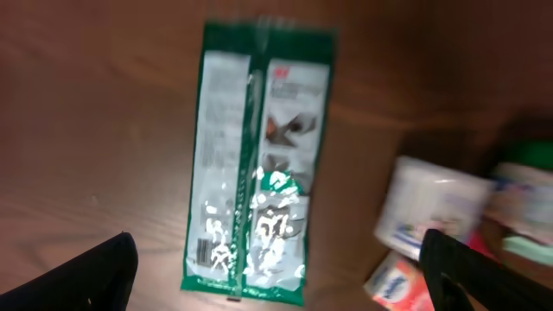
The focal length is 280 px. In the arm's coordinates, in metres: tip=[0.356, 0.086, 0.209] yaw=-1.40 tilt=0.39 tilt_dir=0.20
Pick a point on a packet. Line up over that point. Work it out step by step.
Packet: at (255, 164)
Spot straight below the gripper: (277, 181)
Offset right in the picture ≈ -0.022 m
Offset up in the picture ≈ 0.018 m
Picture right, in the arm's axes = (cos(yaw), sin(yaw)) = (cos(-1.40), sin(-1.40)) = (0.170, -0.985)
Picture up, in the arm's axes = (-sin(yaw), cos(yaw)) = (0.985, 0.170)
Move = offset right * picture right + offset up * picture up = -0.022 * (0.170, -0.985) + 0.018 * (0.985, 0.170) = (0.014, 0.025) m
Target = tip + move = (0.356, 0.086) + (0.014, 0.025) = (0.370, 0.111) m
Distance to move = sqrt(0.014^2 + 0.025^2) = 0.029 m
Lined up before moving (within 0.02 m)? 0.029 >= 0.02, so no
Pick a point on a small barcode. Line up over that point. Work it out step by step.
Small barcode: at (205, 250)
Spot straight below the gripper: (277, 181)
Offset right in the picture ≈ -0.079 m
Offset up in the picture ≈ -0.081 m
Picture right, in the arm's axes = (cos(yaw), sin(yaw)) = (cos(-1.40), sin(-1.40)) = (0.170, -0.985)
Picture up, in the arm's axes = (-sin(yaw), cos(yaw)) = (0.985, 0.170)
Move = offset right * picture right + offset up * picture up = -0.079 * (0.170, -0.985) + (-0.081) * (0.985, 0.170) = (-0.093, 0.064) m
Target = tip + move = (0.356, 0.086) + (-0.093, 0.064) = (0.263, 0.150) m
Distance to move = sqrt((-0.093)^2 + 0.064^2) = 0.113 m
Lined up before moving (within 0.02 m)? 0.113 >= 0.02, so no
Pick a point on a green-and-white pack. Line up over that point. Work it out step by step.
Green-and-white pack: at (527, 173)
Spot straight below the gripper: (277, 181)
Offset right in the picture ≈ 0.228 m
Offset up in the picture ≈ 0.015 m
Picture right, in the arm's axes = (cos(yaw), sin(yaw)) = (cos(-1.40), sin(-1.40)) = (0.170, -0.985)
Picture up, in the arm's axes = (-sin(yaw), cos(yaw)) = (0.985, 0.170)
Move = offset right * picture right + offset up * picture up = 0.228 * (0.170, -0.985) + 0.015 * (0.985, 0.170) = (0.054, -0.222) m
Target = tip + move = (0.356, 0.086) + (0.054, -0.222) = (0.410, -0.136) m
Distance to move = sqrt(0.054^2 + (-0.222)^2) = 0.228 m
Lined up before moving (within 0.02 m)? 0.228 >= 0.02, so no
